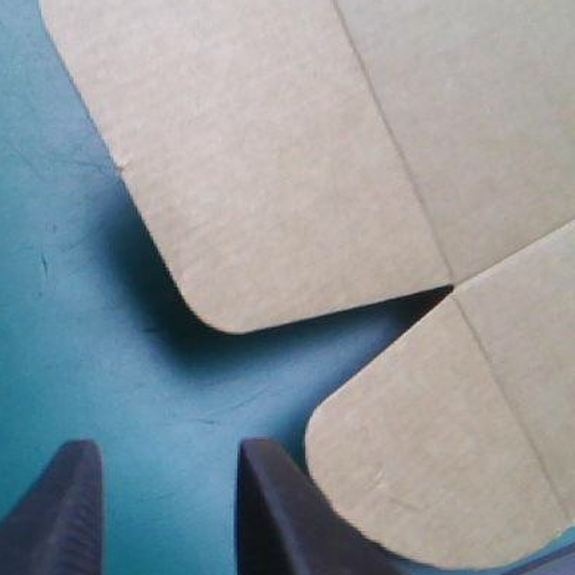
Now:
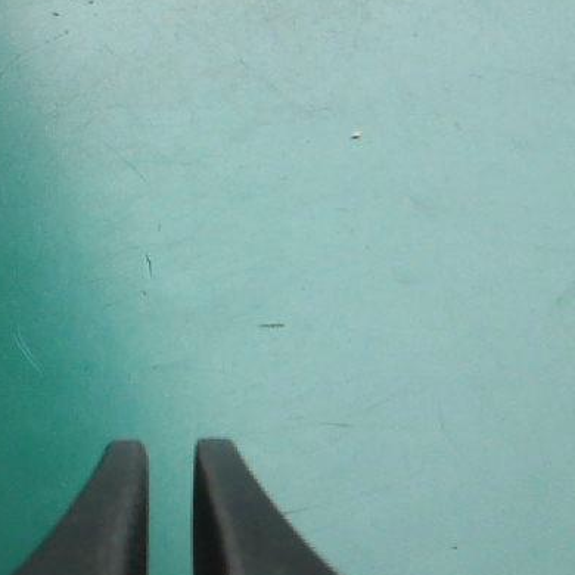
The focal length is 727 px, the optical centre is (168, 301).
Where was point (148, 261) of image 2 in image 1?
[42, 262]
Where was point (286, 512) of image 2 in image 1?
[159, 497]
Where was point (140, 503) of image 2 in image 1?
on the gripper
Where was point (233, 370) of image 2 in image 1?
[119, 371]
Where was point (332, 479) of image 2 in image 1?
[198, 469]
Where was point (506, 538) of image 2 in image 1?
hidden
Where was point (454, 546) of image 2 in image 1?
hidden
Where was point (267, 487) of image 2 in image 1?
[144, 475]
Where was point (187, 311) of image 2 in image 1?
[79, 314]
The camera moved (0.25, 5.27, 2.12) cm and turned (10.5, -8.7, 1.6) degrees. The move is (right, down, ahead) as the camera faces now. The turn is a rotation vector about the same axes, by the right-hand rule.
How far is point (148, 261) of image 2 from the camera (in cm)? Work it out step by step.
Match in image 1: (42, 262)
Lens distortion: small
Without the rotation = (42, 262) rotated by (-10.5, 8.7, -1.6) degrees = (154, 398)
Parallax in y = 398 - 261 = 137 px
Pixels from centre = 398 - 301 = 97 px
Depth = (focal length * move down - pixels from centre * move ahead) / parallax = (727 * 5.27 - 97 * 2.12) / 137 = (3831.29 - 205.64) / 137 = 3625.65 / 137 = 26.5 cm
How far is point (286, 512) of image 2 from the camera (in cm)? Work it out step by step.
Match in image 1: (159, 497)
Lens distortion: small
Without the rotation = (159, 497) rotated by (-10.5, 8.7, -1.6) degrees = (282, 651)
Parallax in y = 651 - 512 = 139 px
Pixels from centre = 651 - 301 = 350 px
Depth = (focal length * move down - pixels from centre * move ahead) / parallax = (727 * 5.27 - 350 * 2.12) / 139 = (3831.29 - 742) / 139 = 3089.29 / 139 = 22.2 cm
